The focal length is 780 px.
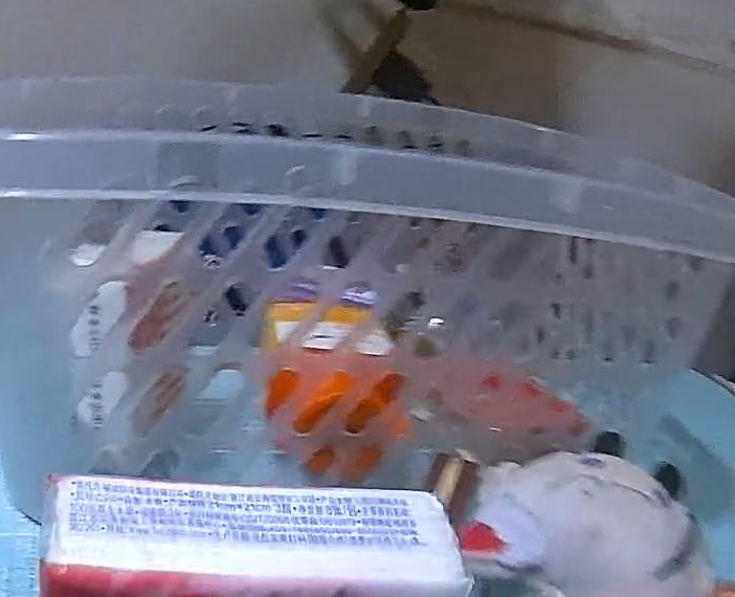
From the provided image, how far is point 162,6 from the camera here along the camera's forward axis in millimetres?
901

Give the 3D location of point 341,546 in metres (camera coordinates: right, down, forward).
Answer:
(-0.004, 0.039, 0.120)

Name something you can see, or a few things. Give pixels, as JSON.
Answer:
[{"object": "clear slotted basket", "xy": [334, 164]}, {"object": "thin box", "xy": [449, 479]}]

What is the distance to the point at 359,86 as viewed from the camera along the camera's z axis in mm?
980

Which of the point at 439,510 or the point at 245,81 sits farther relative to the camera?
the point at 245,81

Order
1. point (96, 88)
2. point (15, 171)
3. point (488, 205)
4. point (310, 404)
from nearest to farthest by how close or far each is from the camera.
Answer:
point (15, 171) < point (488, 205) < point (310, 404) < point (96, 88)

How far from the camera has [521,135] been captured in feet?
1.24

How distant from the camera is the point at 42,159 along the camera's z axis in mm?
165

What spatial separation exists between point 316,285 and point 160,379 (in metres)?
0.05

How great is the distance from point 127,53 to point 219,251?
0.81 meters

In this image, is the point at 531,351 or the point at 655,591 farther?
the point at 531,351

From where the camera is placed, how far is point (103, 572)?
0.10m

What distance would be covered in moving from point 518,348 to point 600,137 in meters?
0.96

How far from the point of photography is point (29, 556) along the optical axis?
0.21m

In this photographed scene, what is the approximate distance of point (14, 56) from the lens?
2.842ft

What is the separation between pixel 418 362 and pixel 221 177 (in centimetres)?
8.4

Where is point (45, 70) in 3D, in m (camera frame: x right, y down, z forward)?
(-0.382, -0.297, 0.884)

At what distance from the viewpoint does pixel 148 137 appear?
171mm
